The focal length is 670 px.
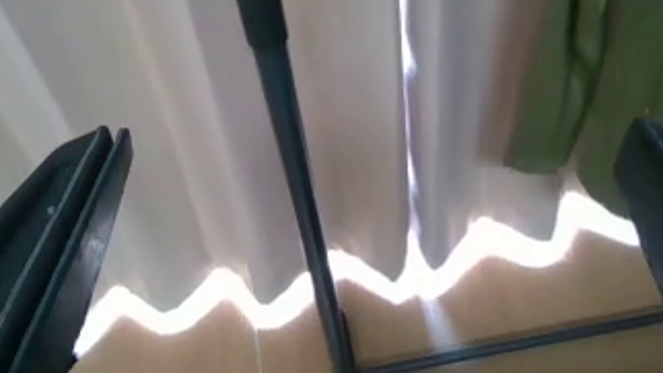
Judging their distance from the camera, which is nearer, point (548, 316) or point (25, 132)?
point (25, 132)

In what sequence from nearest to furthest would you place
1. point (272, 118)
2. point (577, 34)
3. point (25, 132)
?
point (272, 118)
point (577, 34)
point (25, 132)

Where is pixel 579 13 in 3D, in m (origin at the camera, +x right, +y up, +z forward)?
(0.235, 0.165, 0.630)

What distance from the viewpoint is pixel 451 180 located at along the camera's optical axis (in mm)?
948

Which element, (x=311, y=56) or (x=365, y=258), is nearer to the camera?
(x=311, y=56)

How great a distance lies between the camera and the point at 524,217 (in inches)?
41.95

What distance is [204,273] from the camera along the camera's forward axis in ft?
3.618

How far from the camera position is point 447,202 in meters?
0.984

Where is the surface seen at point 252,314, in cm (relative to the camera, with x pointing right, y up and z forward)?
(-13.0, -20.9, 110.9)

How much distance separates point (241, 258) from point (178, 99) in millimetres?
366

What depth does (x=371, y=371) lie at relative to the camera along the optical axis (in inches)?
40.40

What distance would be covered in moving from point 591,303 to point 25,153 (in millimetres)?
856

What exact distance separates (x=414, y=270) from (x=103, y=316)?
1.727 feet

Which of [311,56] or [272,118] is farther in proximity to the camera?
[311,56]

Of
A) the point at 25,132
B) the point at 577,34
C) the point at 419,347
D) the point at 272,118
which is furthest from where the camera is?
the point at 419,347

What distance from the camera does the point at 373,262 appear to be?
108.5 centimetres

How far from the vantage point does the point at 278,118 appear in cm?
45.6

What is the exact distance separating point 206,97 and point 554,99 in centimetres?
37.8

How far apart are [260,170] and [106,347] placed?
473 mm

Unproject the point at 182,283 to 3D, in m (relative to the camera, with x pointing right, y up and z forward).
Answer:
(-0.242, -0.156, 1.088)

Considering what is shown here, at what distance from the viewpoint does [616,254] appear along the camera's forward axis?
1.099 m

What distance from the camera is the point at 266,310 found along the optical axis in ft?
3.633

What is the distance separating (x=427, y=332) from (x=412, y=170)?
29.7 centimetres
